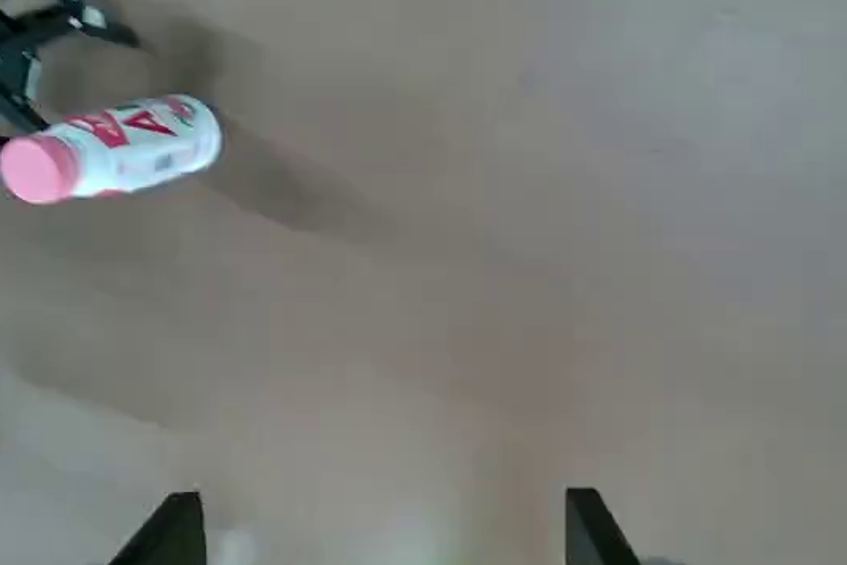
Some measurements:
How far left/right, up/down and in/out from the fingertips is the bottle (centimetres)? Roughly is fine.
left by 19, up by 12, forward by 29
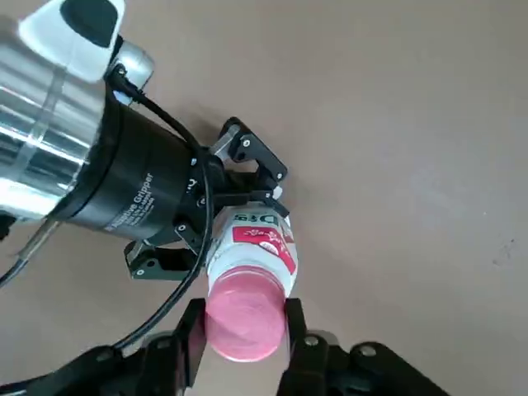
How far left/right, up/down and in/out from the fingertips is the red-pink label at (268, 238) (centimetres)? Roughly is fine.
right by 1, up by 3, forward by 4
